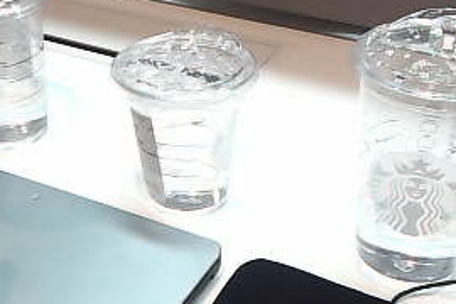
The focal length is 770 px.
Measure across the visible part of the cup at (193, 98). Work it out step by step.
True size ≈ 12.1 cm
Edge pixels: (173, 32), (224, 198)
Size in pixels = √((224 − 173)² + (198 − 32)²) = 174 px
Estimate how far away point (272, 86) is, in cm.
69.3
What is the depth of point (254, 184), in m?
0.571
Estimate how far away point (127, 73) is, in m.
0.497
